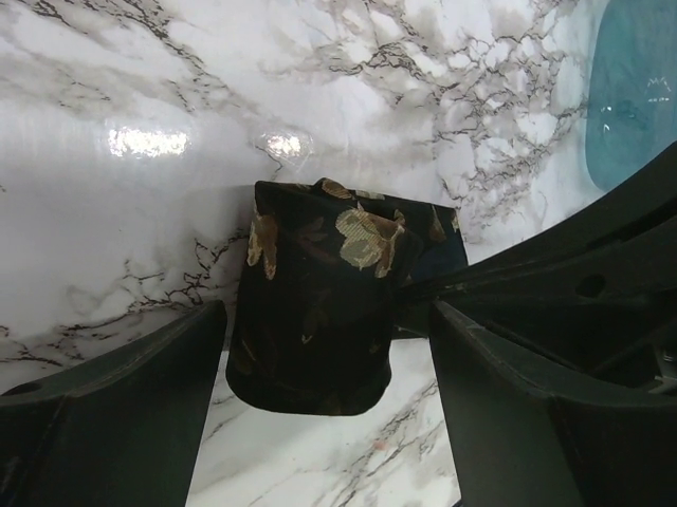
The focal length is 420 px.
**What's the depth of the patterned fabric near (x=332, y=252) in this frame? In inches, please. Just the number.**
5.0

